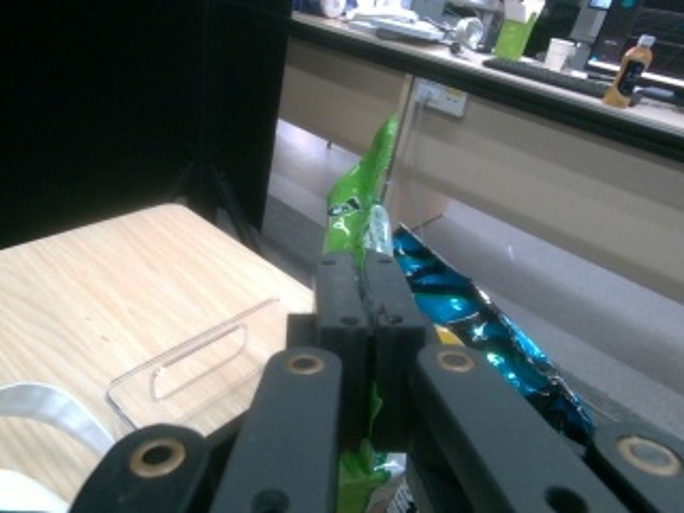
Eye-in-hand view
Question: What distance separates the blue chip bag at pixel (479, 321) from the camera in metres? Format: JSON
Answer: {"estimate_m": 0.21}

Question: Need to know if the spot at (650, 191) is further from the camera than the spot at (447, 159). Format: JSON
Answer: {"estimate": false}

Question: I'd like the distance from the camera to the spot at (9, 325). Measure in metres. Format: JSON
Answer: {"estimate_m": 0.39}

